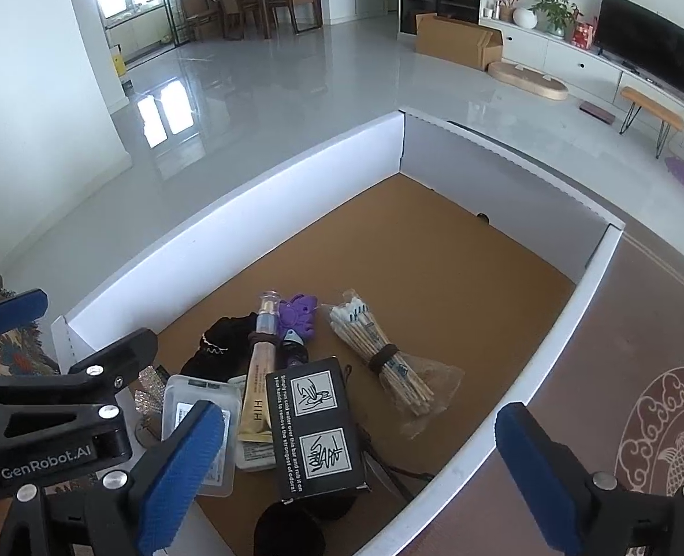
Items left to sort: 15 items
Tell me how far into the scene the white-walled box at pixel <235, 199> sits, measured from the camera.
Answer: 34.5 centimetres.
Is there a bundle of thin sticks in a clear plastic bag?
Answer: Yes, a bundle of thin sticks is held in a clear plastic bag.
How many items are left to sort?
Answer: There are 15 items left to sort.
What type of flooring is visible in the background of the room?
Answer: The room has a pale, glossy floor that reflects the light.
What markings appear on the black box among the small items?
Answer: The black box bears white square panels with black line designs, along with white printed text.
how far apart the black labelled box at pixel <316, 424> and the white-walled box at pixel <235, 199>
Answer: 23.3 centimetres.
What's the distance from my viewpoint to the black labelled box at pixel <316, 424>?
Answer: 22.6 centimetres.
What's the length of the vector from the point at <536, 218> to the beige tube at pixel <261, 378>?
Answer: 34.3 centimetres.
